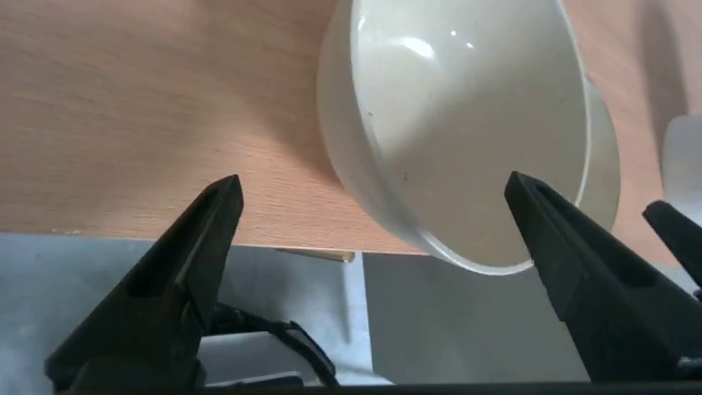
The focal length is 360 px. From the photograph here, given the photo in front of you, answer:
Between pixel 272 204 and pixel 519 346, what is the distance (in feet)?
1.977

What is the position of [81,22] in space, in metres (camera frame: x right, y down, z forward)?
(-0.092, -0.061, 0.121)

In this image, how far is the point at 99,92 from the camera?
4.80 inches

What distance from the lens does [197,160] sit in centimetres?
13.7

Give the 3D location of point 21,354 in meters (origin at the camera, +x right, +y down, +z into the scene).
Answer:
(-0.633, 0.298, 0.681)

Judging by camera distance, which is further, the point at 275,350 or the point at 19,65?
the point at 275,350

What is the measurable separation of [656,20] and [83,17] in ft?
2.266

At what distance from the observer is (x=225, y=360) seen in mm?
647

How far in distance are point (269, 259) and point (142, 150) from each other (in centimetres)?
85.0

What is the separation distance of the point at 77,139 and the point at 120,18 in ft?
0.156

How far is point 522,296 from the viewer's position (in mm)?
595

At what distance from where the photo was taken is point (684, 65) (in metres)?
0.571

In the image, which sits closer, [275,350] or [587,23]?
[587,23]

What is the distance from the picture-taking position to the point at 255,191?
14.9cm

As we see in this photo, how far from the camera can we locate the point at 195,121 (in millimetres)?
139

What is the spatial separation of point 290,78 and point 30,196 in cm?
10.5

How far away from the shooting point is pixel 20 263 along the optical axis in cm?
67.7

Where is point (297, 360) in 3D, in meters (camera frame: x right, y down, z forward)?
(-0.106, 0.323, 0.721)

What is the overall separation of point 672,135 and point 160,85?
596 millimetres

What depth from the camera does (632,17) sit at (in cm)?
45.2

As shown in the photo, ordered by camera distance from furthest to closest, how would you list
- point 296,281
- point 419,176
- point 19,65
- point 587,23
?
1. point 296,281
2. point 587,23
3. point 419,176
4. point 19,65

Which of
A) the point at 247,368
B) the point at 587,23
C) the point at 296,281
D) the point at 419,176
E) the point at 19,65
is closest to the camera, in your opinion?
the point at 19,65

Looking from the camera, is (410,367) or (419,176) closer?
(419,176)
